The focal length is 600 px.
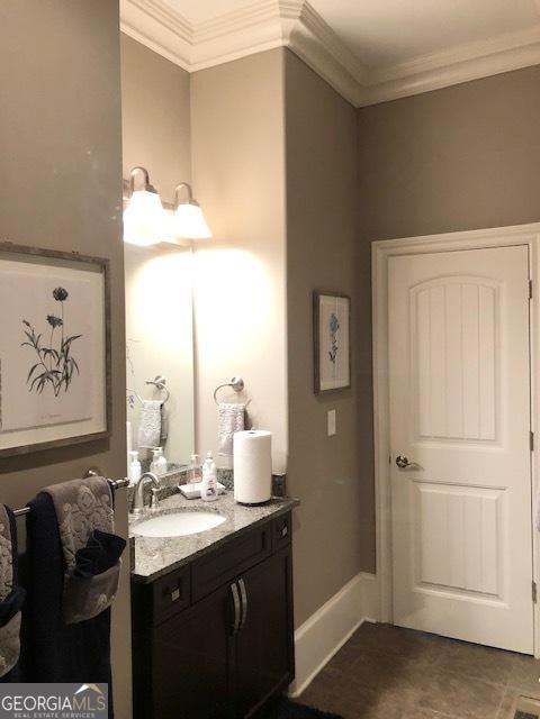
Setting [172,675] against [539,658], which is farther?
[539,658]

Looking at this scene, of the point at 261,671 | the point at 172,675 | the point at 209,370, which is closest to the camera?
the point at 172,675

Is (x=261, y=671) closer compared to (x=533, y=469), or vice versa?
(x=261, y=671)

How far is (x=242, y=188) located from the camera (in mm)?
2670

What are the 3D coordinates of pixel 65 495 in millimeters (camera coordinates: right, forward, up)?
(-491, 1438, -329)

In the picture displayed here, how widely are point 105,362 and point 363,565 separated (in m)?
2.20

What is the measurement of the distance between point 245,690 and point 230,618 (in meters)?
0.33

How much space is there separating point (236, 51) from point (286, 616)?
2.46 m

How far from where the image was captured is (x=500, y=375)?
9.60 ft

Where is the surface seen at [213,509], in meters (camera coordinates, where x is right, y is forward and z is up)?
(-0.23, 2.41, -0.61)

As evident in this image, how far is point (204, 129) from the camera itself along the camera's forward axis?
277 cm

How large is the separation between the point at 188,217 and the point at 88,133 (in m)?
0.88

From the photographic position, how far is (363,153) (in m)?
3.25

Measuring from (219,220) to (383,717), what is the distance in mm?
2223

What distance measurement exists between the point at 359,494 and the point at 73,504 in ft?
6.91

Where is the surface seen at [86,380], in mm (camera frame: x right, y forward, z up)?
(-499, 1620, -56)

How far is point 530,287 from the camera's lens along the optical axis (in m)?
2.85

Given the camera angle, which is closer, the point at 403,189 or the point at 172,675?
the point at 172,675

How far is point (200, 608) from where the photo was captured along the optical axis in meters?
1.99

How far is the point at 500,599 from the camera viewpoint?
9.72 feet

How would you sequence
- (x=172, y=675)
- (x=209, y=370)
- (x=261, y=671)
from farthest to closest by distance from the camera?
(x=209, y=370) > (x=261, y=671) > (x=172, y=675)

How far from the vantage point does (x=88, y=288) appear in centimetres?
162

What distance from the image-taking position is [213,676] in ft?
6.71
